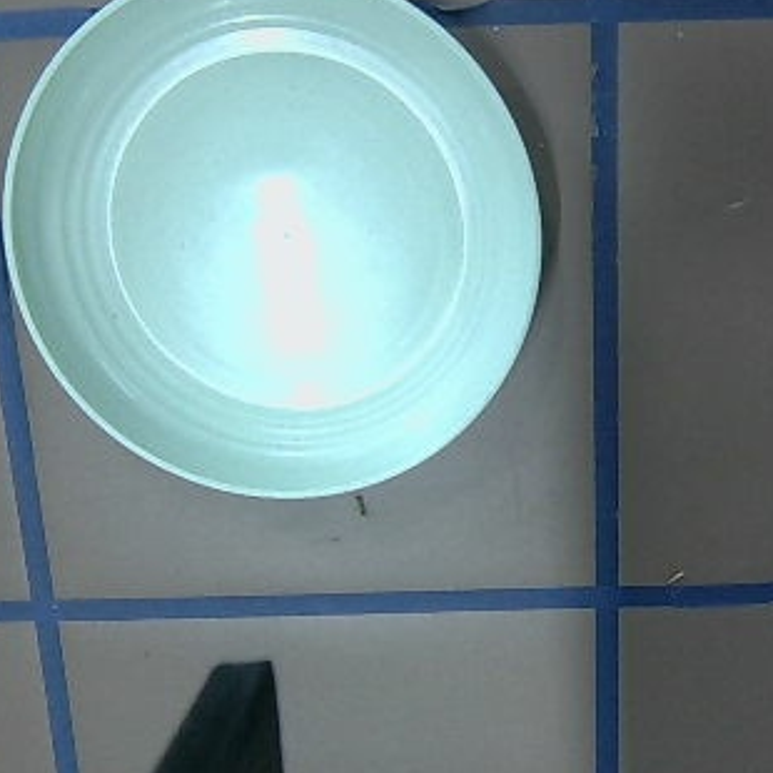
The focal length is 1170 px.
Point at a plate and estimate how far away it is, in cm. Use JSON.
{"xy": [270, 208], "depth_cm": 44.2}
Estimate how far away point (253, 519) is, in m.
0.48
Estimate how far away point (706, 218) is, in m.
0.45
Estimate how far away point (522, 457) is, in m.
0.48
